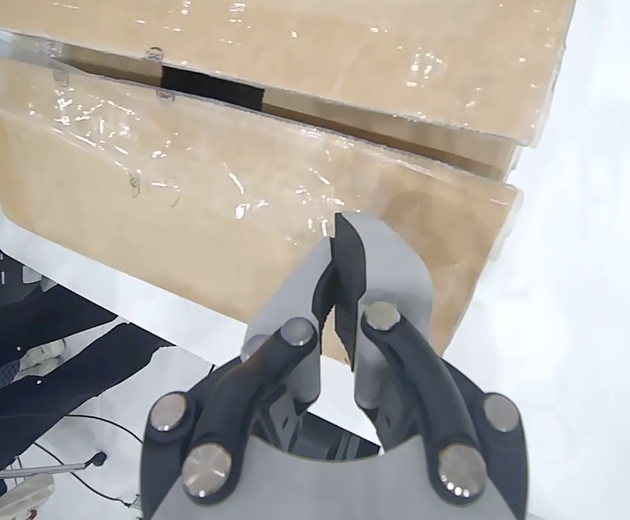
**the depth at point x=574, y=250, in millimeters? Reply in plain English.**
The estimated depth of point x=574, y=250 from the camera is 273 millimeters.

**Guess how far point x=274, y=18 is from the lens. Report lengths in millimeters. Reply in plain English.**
From where the picture was taken, point x=274, y=18 is about 126 millimeters away.

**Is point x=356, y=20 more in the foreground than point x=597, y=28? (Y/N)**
Y

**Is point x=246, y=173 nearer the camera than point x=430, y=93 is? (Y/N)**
N

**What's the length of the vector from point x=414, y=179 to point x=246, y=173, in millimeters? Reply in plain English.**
Taking depth into account, point x=414, y=179 and point x=246, y=173 are 80 millimeters apart.

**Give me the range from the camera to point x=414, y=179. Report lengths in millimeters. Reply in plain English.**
Point x=414, y=179 sits 135 millimeters from the camera.

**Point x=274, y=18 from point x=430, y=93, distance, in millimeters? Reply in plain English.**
A straight line from point x=274, y=18 to point x=430, y=93 would be 69 millimeters long.

